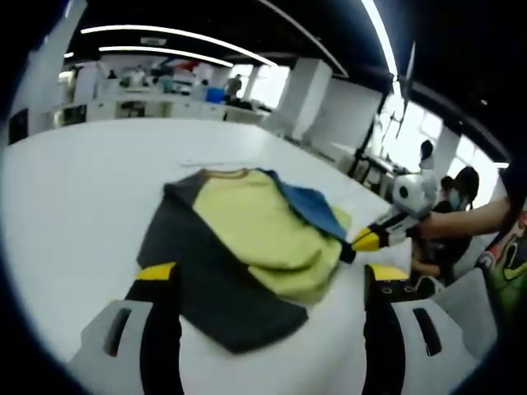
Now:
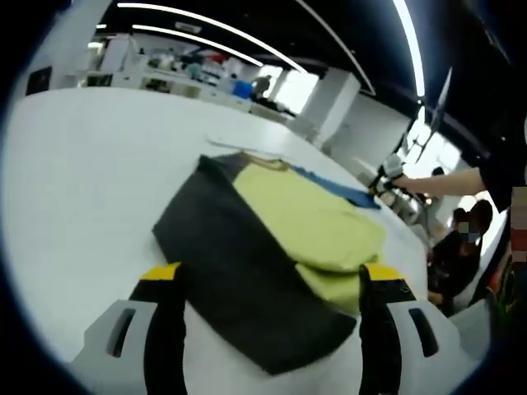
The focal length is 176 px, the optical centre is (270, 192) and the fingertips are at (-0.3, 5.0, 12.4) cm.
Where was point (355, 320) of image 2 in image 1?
[305, 309]
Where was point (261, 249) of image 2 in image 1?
[219, 256]
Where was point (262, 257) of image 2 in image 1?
[219, 263]
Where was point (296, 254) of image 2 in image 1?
[248, 258]
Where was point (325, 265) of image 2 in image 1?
[274, 264]
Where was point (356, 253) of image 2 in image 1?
[302, 250]
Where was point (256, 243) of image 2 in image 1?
[214, 252]
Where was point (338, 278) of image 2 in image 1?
[287, 274]
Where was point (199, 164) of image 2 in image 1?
[164, 194]
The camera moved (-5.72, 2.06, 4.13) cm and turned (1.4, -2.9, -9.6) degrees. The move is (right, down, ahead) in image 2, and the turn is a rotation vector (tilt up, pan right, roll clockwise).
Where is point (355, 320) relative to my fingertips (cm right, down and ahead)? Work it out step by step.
Match in image 1: (305, 309)
Lens distortion: too large to triangulate
Estimated depth: about 11.9 cm
Right of the camera: about 8.2 cm
Down from the camera: about 12.2 cm
From the fingertips = (right, down, depth) - fingertips = (8.2, 12.2, 11.9) - (-0.3, 5.0, 12.4) = (8.5, 7.2, -0.5) cm
Between the fingers? no
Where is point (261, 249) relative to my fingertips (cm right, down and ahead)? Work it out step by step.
Match in image 1: (219, 256)
Lens distortion: too large to triangulate
Estimated depth: about 15.8 cm
Right of the camera: about -0.8 cm
Down from the camera: about 5.3 cm
From the fingertips = (right, down, depth) - fingertips = (-0.8, 5.3, 15.8) - (-0.3, 5.0, 12.4) = (-0.5, 0.3, 3.4) cm
Between the fingers? no
